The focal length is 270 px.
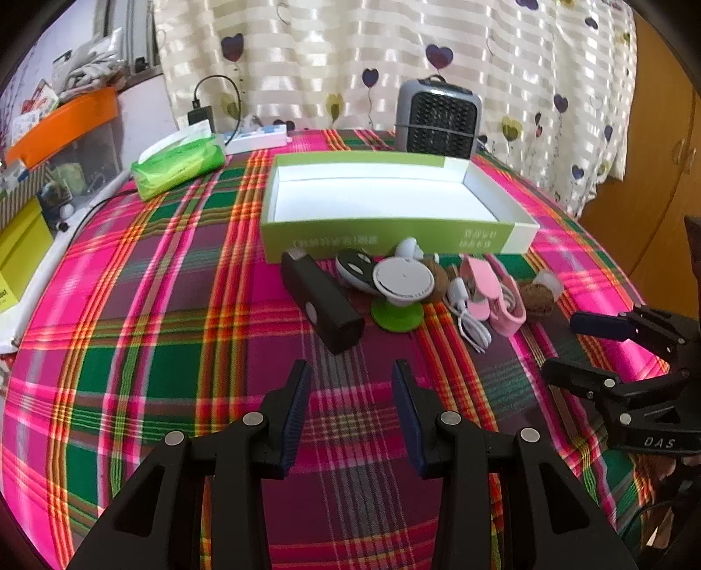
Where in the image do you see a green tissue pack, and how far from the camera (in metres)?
[179,164], 0.278 metres

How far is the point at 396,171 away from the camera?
296 mm

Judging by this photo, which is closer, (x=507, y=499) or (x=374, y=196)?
(x=507, y=499)

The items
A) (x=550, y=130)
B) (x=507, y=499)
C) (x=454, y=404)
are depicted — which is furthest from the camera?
(x=550, y=130)

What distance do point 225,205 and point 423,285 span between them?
0.222 metres

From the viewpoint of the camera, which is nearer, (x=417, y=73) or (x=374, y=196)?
(x=374, y=196)

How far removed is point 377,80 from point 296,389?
1.881 ft

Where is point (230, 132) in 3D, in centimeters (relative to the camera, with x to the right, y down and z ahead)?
(-22.5, -30.9, 40.1)

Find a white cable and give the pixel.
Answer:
(471, 322)

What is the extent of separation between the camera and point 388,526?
3.43 inches

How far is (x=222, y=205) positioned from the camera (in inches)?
9.91

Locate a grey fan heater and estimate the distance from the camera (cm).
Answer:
[435, 118], 28.4 cm

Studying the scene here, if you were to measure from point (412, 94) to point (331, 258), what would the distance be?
25.6 centimetres

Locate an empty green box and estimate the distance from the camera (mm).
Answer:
[394,228], 186 mm

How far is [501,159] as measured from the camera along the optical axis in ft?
1.908

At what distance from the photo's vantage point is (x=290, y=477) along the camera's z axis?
0.333 ft

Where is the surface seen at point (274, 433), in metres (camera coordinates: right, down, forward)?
(-0.023, 0.041, 0.072)

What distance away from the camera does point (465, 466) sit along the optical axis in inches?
2.18

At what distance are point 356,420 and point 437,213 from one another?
21.3 centimetres

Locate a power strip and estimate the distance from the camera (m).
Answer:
(259, 138), 0.371 m

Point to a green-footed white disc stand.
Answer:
(401, 285)

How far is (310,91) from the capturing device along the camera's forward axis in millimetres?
423

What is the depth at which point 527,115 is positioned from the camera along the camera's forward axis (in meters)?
0.491
